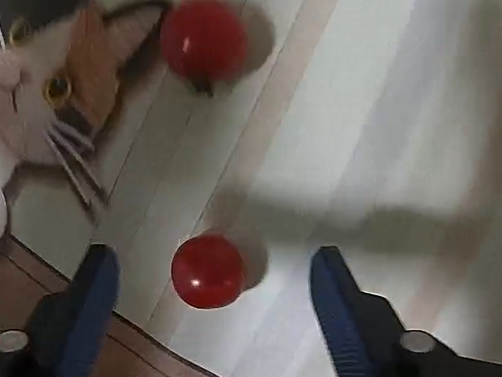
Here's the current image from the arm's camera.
If this photo were printed mirror-reversed across a two-page spread, which page would the printed cat be on, right or left?
A: left
B: right
=> B
Would the NumPy slice img[:, :img.shape[1] // 2] include the printed cat?
A: yes
B: no
=> A
If a level laser beam moves downward across the image from its top, which of the red fruit located at column 209, row 274 or the printed cat does it cross first?
A: the printed cat
B: the red fruit
=> A
